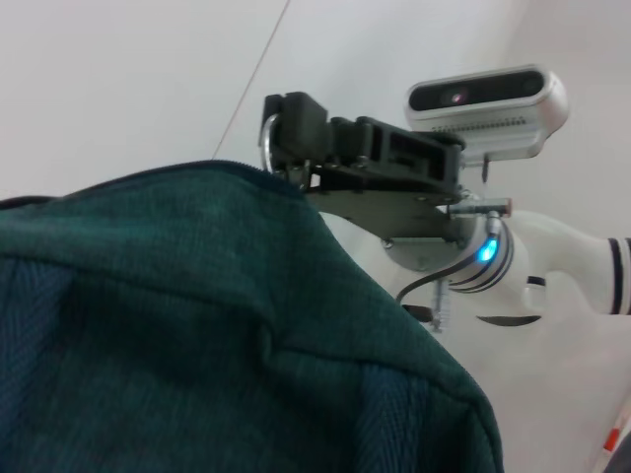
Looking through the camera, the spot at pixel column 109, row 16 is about four hundred eighty-eight millimetres away.
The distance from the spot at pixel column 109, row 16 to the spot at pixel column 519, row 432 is one thousand three hundred thirty millimetres.
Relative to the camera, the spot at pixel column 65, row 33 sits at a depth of four hundred sixty millimetres.
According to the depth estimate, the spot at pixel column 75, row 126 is five hundred seven millimetres from the camera.
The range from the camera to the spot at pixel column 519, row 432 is one thousand four hundred forty-seven millimetres.
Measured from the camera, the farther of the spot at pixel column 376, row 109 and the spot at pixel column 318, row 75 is the spot at pixel column 376, row 109.
